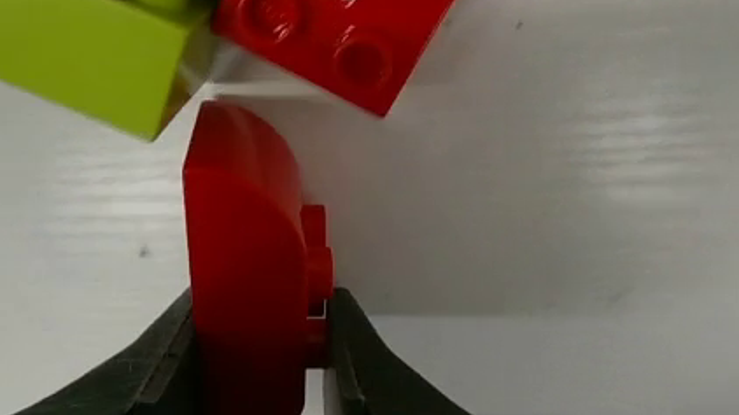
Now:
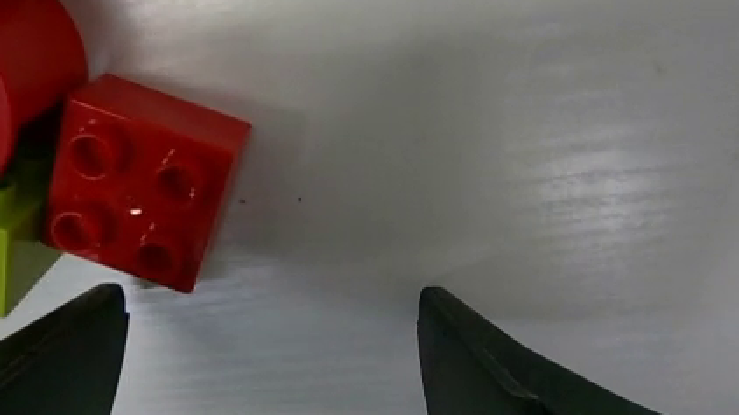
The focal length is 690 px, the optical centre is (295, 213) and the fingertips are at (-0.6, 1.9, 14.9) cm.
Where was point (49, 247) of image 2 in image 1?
[219, 38]
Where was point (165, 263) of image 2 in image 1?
[370, 73]
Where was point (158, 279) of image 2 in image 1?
[349, 94]
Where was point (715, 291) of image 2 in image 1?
out of view
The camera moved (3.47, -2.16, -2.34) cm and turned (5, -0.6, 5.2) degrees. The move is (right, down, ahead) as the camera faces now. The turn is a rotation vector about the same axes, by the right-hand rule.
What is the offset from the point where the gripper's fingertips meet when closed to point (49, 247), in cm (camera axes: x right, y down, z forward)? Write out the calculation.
Match in image 1: (219, 38)
Lens distortion: small
With the camera's turn undone = (219, 38) rotated by (-5, 0.6, -5.2) degrees = (215, 108)
Disparity in x = 215 - 49 = 166 px
Pixels from centre = 215 - 295 = -80 px
Depth = (focal length * move right - pixels from centre * move ahead) / disparity = (690 * 3.47 - (-80) * (-2.34)) / 166 = (2394.3 - 187.2) / 166 = 2207.1 / 166 = 13.3 cm
Right of the camera = (x - centre x) * depth / focal length = (49 - 295) * 13.3 / 690 = -4.7 cm
Down from the camera = (y - centre y) * depth / focal length = (247 - 213) * 13.3 / 690 = 0.7 cm
From the fingertips = (right, down, depth) - fingertips = (-4.7, 0.7, 13.3) - (-0.6, 1.9, 14.9) = (-4.1, -1.2, -1.6) cm
Between the fingers? no
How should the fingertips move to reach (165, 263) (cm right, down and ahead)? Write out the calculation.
Match in image 1: (370, 73)
Lens distortion: small
With the camera's turn undone = (370, 73) rotated by (-5, 0.6, -5.2) degrees = (366, 128)
Disparity in x = 366 - 165 = 201 px
Pixels from centre = 366 - 295 = 71 px
Depth = (focal length * move right - pixels from centre * move ahead) / disparity = (690 * 3.47 - 71 * (-2.34)) / 201 = (2394.3 - (-166.14)) / 201 = 2560.44 / 201 = 12.7 cm
Right of the camera = (x - centre x) * depth / focal length = (165 - 295) * 12.7 / 690 = -2.4 cm
Down from the camera = (y - centre y) * depth / focal length = (263 - 213) * 12.7 / 690 = 0.9 cm
From the fingertips = (right, down, depth) - fingertips = (-2.4, 0.9, 12.7) - (-0.6, 1.9, 14.9) = (-1.8, -1.0, -2.2) cm
Between the fingers? no
